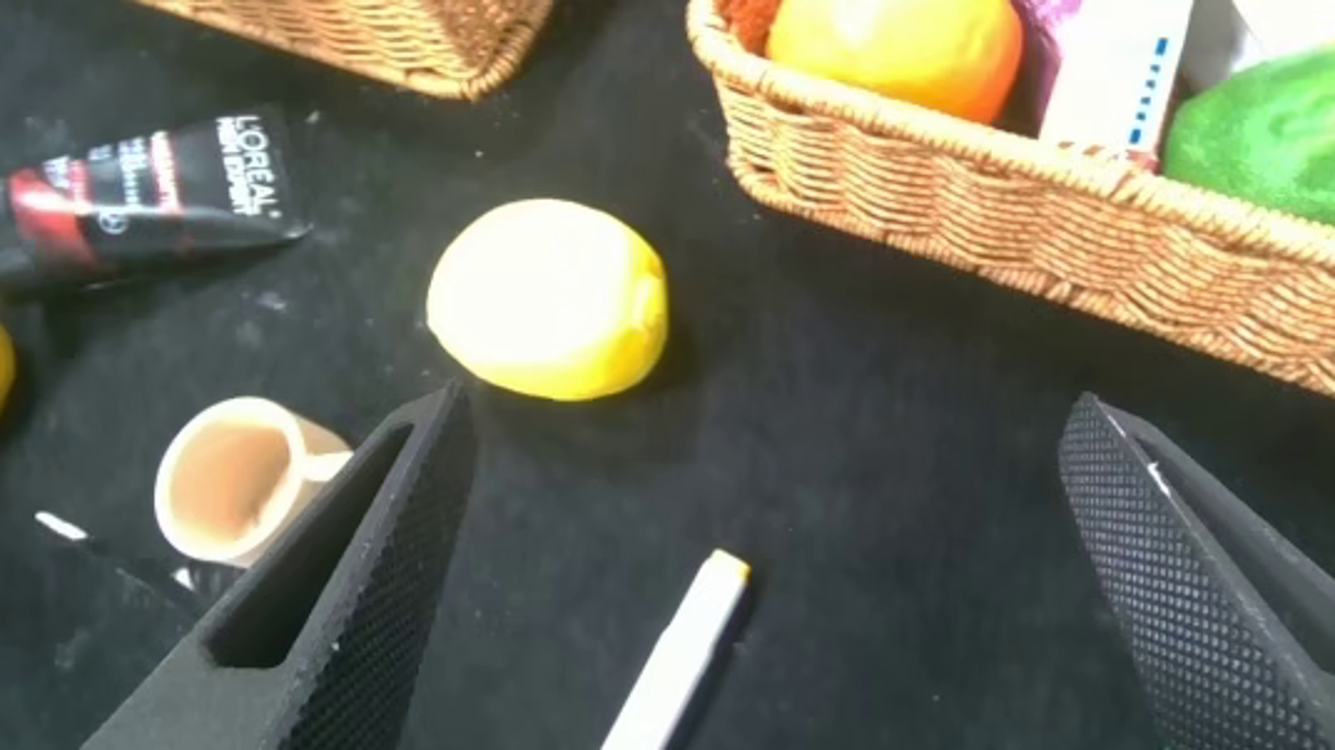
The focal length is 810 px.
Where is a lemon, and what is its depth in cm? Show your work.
Pixel: (549, 287)
Opposite edges: (531, 394), (570, 201)
Span in pixels = √((570 − 531)² + (394 − 201)²) = 197 px
Actual span ≈ 6.1 cm
Depth = focal length × actual span ÷ span in pixels = 810 × 6.1 ÷ 197 = 25.1 cm
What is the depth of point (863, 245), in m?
0.280
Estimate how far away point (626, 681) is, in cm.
25.6
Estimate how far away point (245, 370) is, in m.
0.324
